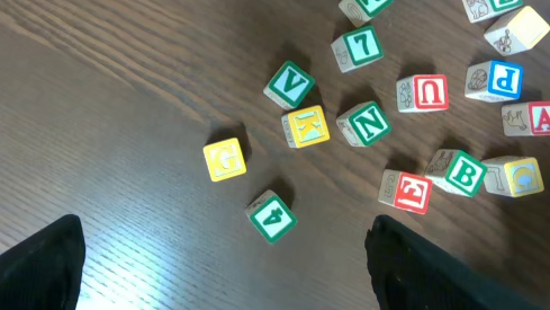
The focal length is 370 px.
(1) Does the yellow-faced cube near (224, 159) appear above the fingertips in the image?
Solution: yes
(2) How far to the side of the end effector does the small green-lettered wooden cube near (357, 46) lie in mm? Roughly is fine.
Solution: right by 117 millimeters
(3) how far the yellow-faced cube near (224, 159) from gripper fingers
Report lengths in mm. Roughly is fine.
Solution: 208 millimeters
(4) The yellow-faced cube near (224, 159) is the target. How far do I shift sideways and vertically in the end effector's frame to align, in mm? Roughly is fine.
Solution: right by 1 millimeter; down by 100 millimeters
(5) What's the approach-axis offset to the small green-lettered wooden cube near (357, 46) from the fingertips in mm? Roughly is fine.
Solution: 238 millimeters
